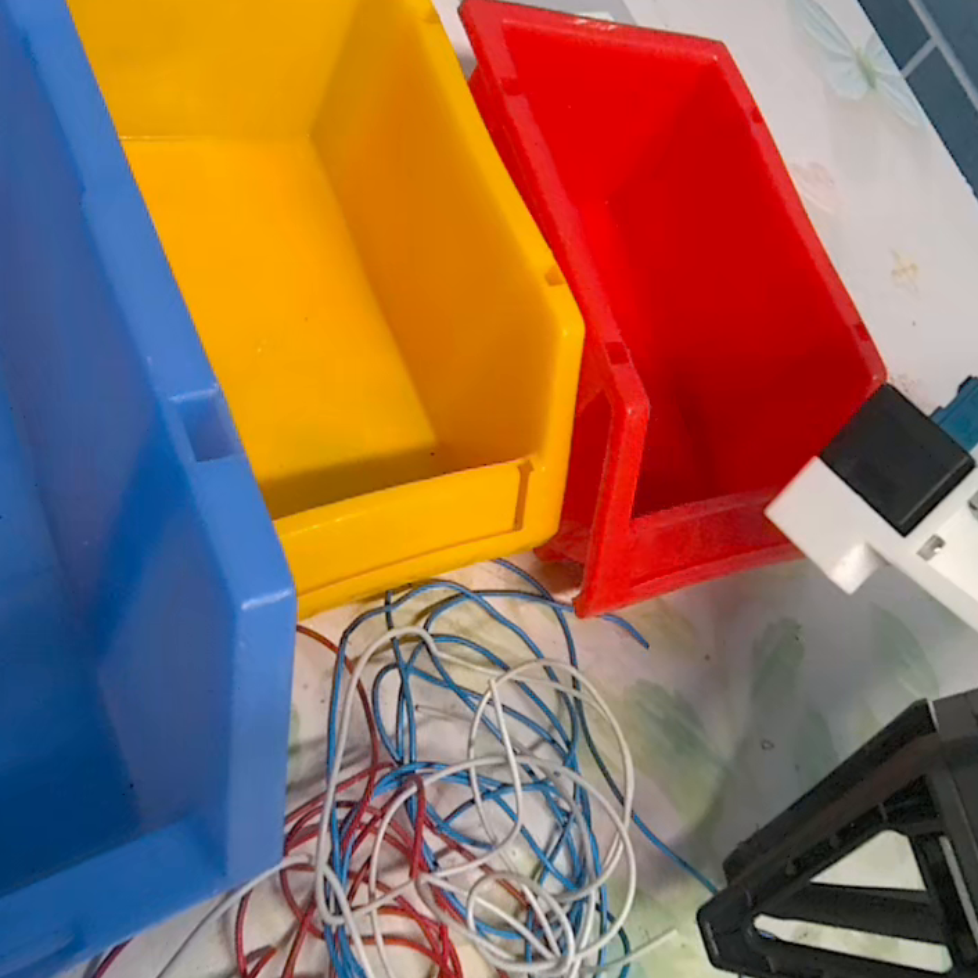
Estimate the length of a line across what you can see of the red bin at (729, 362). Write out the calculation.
True span ≈ 18.1 cm
Edge pixels: (647, 29), (731, 571)
Span in pixels = √((731 − 647)² + (571 − 29)²) = 548 px
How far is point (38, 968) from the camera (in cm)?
16.5
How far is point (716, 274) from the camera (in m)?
0.358
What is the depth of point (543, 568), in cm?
31.2
